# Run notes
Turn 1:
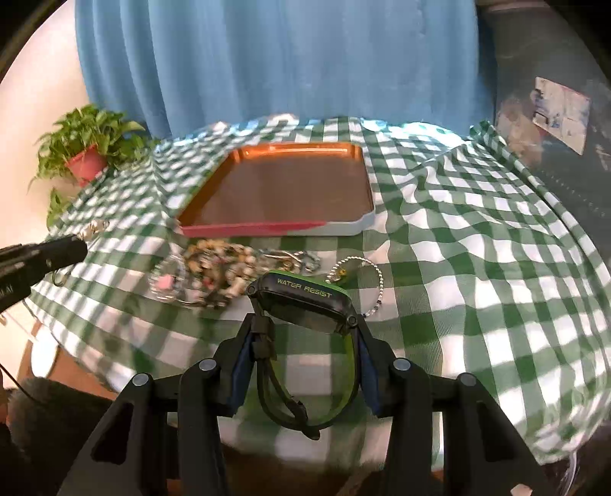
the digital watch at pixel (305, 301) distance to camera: 10 centimeters
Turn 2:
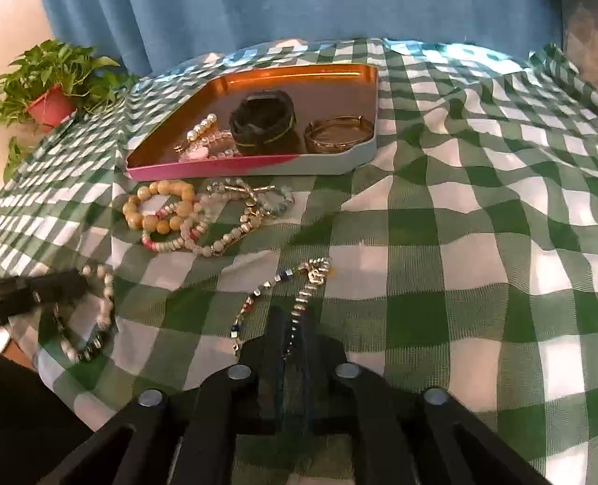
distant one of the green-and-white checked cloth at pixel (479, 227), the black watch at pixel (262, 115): the black watch
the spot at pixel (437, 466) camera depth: 4 centimeters
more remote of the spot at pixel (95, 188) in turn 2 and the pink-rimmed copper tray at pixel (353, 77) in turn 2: the pink-rimmed copper tray at pixel (353, 77) in turn 2
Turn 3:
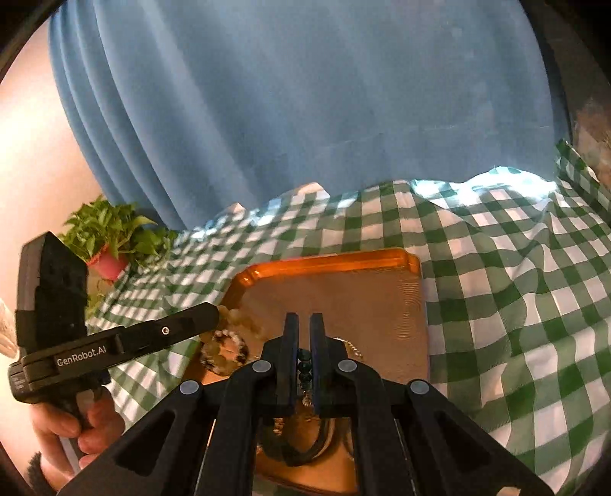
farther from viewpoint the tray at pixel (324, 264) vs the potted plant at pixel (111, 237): the potted plant
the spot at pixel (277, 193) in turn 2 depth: 19 centimeters
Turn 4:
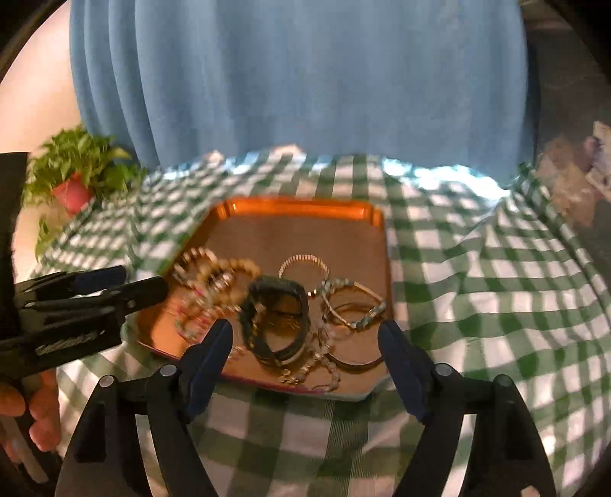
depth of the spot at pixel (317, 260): 26 centimeters
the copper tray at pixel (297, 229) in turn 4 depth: 31 centimeters
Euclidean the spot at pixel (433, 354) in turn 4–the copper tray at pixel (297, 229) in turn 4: 22 centimeters
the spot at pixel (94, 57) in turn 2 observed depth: 49 centimeters
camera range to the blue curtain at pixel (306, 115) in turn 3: 32 centimeters
